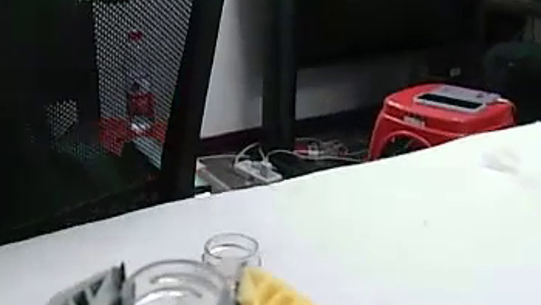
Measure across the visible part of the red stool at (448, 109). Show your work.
True size ≈ 34.0 cm
Edge pixels: (374, 128), (501, 97)
Size in the image = √((501 - 374)² + (128 - 97)²) = 131 px
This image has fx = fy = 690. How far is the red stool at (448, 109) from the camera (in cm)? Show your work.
Depth = focal length · true size / size in the image = 690 · 34.0 / 131 = 179.1 cm
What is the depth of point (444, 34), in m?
2.44
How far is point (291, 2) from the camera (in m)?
2.39
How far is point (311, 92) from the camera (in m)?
2.70
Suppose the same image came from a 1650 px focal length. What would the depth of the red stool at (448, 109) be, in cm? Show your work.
Depth = focal length · true size / size in the image = 1650 · 34.0 / 131 = 428.2 cm
